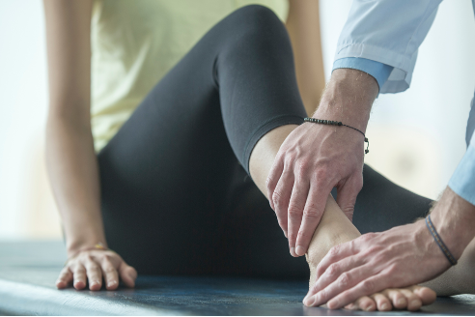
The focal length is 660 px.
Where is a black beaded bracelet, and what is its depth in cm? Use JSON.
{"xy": [339, 125], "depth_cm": 76.7}
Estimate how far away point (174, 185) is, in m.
0.933
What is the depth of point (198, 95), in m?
0.896
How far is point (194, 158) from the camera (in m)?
0.922
